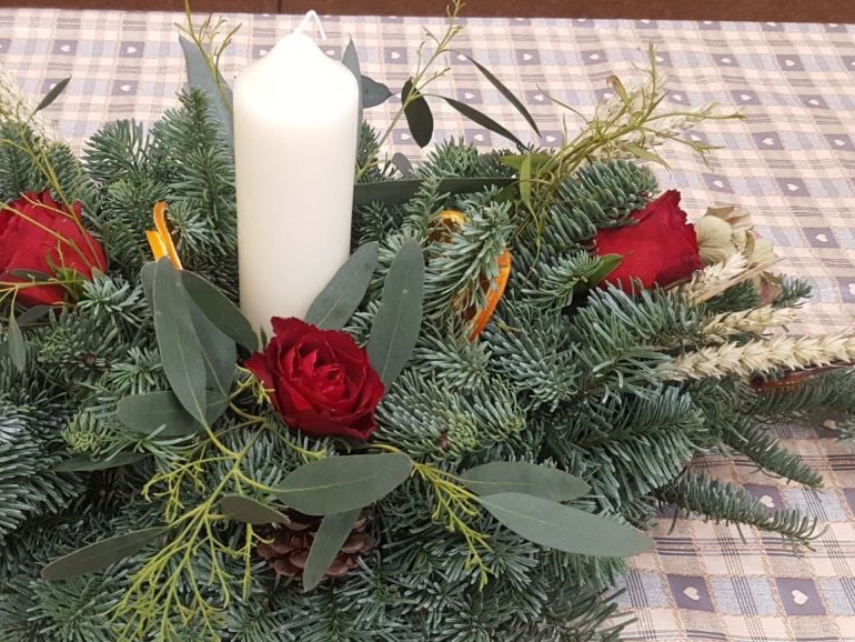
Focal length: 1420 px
How far is the dried orange peel at (493, 286) from where the picture was taken, in cm? Just the number.

74.0

What depth does the camera see the white pillar candle at, in cm? Just the number.

68.8

Is the green leaf at (565, 527) located more distant from the camera compared to the fir branch at (736, 508)? (yes/no)

no

What's the camera's distance to the pine cone, in cm? Just the number.

70.3

Compute the norm of the vector from the fir branch at (736, 508) to the pine cone at (300, 545). Report lengths in cm. Just the number.

24.8

I'd like to know the distance between the green leaf at (565, 527) and the white pillar candle at (292, 176). Report lengths in cm. Just the number.

21.2

Would you say the spot at pixel (181, 348) lies more than 43 centimeters from where the camera is? (yes/no)

yes

What's the straight distance from the dried orange peel at (493, 286) over to the red rose at (319, 380), in cm? Just the number.

11.7

